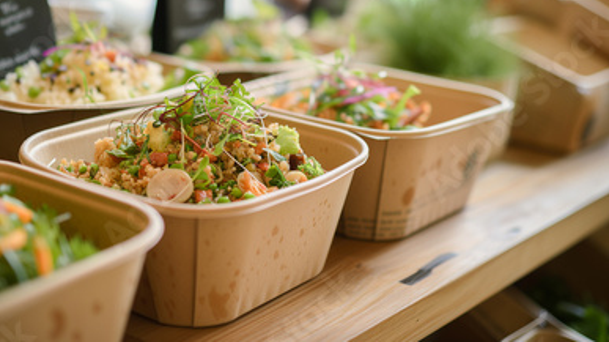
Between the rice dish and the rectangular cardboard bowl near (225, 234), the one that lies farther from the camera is the rice dish.
